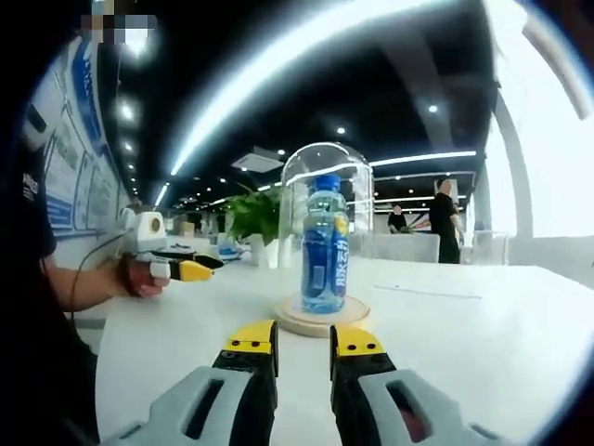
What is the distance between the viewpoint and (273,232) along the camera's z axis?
0.673 meters

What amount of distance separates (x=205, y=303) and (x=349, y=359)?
1.037ft

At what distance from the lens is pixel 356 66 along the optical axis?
5.507 feet

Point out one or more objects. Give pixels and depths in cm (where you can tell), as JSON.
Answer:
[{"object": "dome", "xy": [327, 163], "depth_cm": 29.1}, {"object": "potted plant", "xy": [252, 216], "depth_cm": 65.3}, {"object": "white table", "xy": [483, 344]}]

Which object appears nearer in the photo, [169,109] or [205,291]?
[205,291]

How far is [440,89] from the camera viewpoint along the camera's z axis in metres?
1.635

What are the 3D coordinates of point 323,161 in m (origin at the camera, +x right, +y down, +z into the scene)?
(0.028, -0.105, 0.291)

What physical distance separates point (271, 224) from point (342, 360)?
62.4cm

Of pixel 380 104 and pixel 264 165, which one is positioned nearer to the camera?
pixel 380 104

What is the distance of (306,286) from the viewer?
0.288 metres

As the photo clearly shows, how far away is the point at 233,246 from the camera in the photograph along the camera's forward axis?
869 mm

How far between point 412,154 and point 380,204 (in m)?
2.102

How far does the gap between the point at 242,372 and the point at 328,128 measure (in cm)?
348.2

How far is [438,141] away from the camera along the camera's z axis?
2756 mm

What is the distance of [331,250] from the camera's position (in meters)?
0.272

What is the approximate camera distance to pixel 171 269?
0.738ft

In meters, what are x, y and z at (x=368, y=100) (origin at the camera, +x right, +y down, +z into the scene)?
(0.885, -1.821, 2.250)

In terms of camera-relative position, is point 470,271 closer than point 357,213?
No
